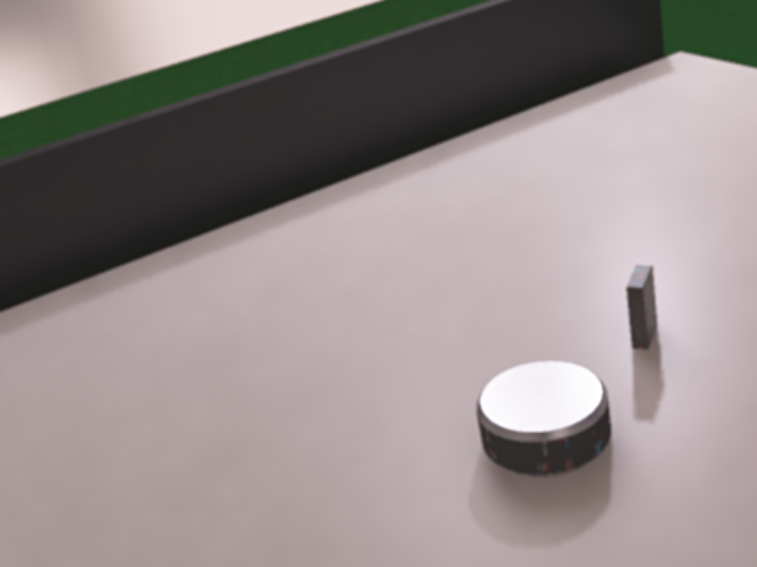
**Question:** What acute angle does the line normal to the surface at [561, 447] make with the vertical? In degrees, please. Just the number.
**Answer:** 90

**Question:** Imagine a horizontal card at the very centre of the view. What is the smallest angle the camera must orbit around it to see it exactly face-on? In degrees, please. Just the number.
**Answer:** 63

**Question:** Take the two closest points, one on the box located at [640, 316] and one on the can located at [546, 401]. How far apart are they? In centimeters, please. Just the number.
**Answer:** 7.5

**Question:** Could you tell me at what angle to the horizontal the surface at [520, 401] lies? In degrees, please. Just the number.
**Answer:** 0

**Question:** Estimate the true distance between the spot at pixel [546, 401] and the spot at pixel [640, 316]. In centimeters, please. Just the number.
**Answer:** 12.6

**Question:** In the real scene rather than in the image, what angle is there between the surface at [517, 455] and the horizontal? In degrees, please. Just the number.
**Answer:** 90

